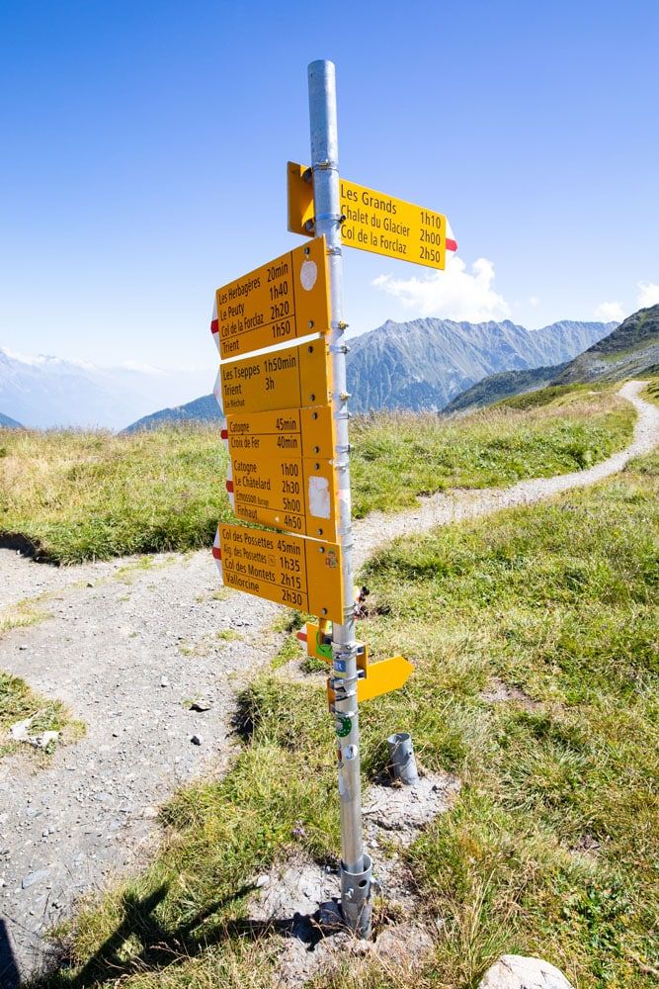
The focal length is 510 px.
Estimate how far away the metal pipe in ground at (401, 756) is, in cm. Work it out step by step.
Edges: (398, 733), (407, 785)
Real size ~ 36.7 cm
Apparent size = sqrt((407 - 398)**2 + (785 - 733)**2) = 53 px
Distance from the camera = focal length * real size / apparent size = 510 * 36.7 / 53 = 353.2 cm
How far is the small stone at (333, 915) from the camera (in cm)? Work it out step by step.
Edges: (331, 899), (331, 931)
Real size ~ 16.9 cm
Apparent size = 931 - 899 = 32 px
Distance from the camera = focal length * real size / apparent size = 510 * 16.9 / 32 = 269.3 cm
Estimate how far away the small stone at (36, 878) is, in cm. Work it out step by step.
Edges: (21, 884), (49, 871)
Real size ~ 20.3 cm
Apparent size = sqrt((49 - 21)**2 + (884 - 871)**2) = 31 px
Distance from the camera = focal length * real size / apparent size = 510 * 20.3 / 31 = 334.0 cm
